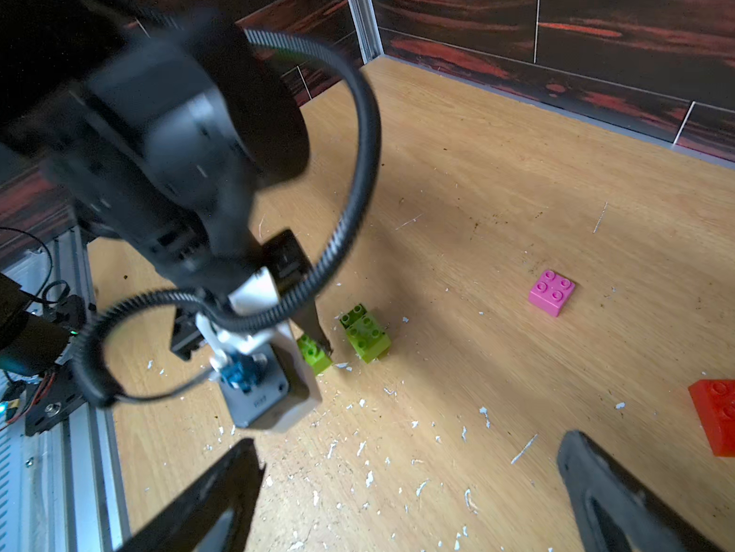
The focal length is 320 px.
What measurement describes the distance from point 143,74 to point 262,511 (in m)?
0.308

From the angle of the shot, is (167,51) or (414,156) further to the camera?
(414,156)

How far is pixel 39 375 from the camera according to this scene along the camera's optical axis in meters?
0.445

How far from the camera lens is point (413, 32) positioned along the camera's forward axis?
25.64 inches

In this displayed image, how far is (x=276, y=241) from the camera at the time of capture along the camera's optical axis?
23.8cm

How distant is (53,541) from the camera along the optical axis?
0.339 m

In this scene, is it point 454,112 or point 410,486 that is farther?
point 454,112

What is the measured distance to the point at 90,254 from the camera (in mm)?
617

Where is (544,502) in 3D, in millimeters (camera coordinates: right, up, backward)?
(134, -159, -227)

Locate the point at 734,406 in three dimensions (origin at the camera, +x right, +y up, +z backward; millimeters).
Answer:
(267, -89, -201)

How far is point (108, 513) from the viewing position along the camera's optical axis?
1.110 ft

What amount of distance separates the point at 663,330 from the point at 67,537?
58.7 cm

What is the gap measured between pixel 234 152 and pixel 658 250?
15.59 inches

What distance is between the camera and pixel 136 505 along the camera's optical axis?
33.3cm

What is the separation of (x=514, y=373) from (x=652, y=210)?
0.246 meters

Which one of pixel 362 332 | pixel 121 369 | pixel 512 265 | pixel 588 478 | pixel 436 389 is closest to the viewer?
pixel 588 478

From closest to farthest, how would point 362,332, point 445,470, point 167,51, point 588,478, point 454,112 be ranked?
point 588,478
point 167,51
point 445,470
point 362,332
point 454,112

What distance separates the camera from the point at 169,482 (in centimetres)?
33.4

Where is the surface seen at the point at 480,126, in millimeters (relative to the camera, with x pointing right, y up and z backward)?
(188, 228, -498)

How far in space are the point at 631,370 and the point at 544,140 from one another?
0.324m

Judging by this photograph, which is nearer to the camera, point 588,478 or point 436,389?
point 588,478

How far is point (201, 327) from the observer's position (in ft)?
0.671

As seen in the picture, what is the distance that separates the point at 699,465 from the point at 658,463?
0.088ft
